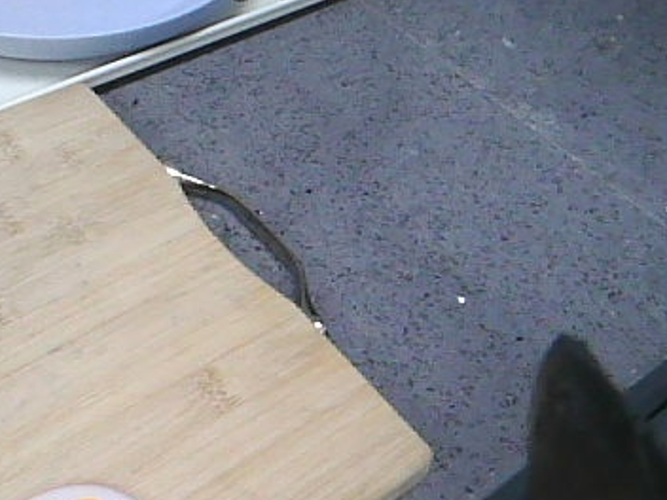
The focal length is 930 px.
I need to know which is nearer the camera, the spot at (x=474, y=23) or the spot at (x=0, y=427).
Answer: spot at (x=0, y=427)
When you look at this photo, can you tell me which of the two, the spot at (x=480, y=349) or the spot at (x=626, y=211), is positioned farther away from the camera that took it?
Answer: spot at (x=626, y=211)
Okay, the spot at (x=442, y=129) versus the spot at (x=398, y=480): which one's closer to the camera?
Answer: spot at (x=398, y=480)
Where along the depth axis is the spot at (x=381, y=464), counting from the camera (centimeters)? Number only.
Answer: 32
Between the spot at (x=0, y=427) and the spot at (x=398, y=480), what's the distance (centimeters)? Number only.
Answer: 13
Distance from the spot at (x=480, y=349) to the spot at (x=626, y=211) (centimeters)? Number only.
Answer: 11
